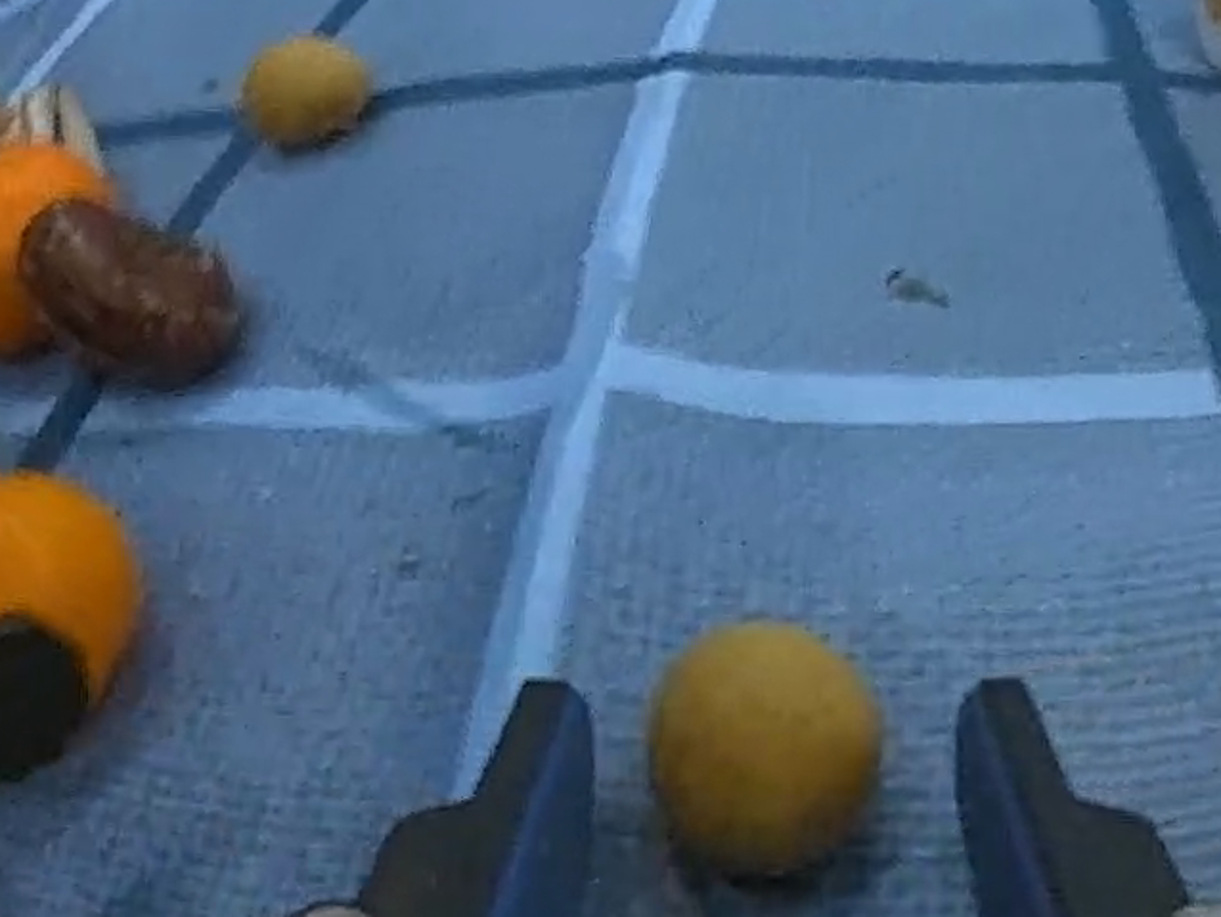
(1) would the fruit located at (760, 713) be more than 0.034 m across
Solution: Nope.
